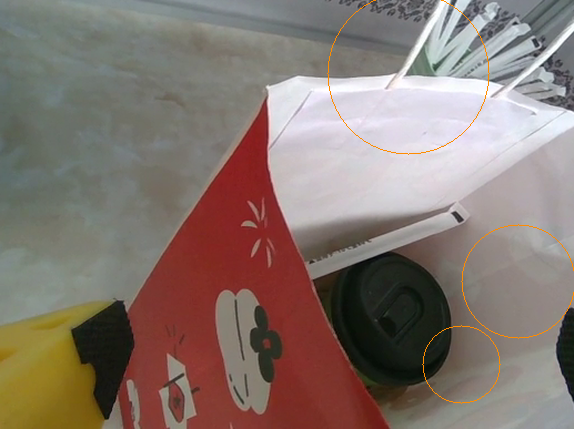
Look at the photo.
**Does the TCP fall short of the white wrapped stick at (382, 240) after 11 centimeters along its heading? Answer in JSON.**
{"answer": true}

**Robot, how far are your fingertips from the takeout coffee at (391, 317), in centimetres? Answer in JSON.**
{"answer_cm": 19.5}

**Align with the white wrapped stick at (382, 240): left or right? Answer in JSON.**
{"answer": "right"}

